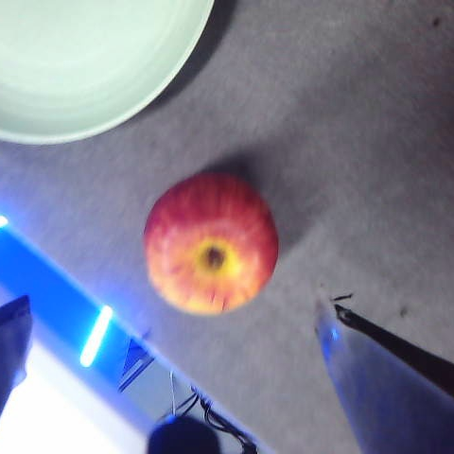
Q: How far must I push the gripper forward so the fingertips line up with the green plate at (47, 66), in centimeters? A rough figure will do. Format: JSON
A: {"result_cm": 15}
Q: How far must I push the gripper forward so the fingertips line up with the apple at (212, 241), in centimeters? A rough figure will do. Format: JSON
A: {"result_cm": 8}
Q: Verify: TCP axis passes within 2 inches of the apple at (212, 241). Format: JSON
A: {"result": true}
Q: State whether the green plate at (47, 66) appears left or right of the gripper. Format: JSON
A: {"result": "left"}
